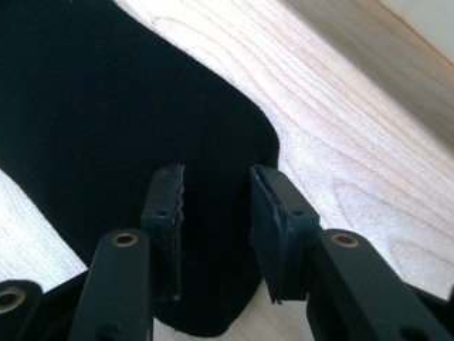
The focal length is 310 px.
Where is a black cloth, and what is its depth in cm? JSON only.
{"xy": [85, 104], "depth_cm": 10.7}
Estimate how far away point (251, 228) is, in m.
0.093
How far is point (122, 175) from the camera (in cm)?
10.2
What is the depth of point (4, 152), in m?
0.111
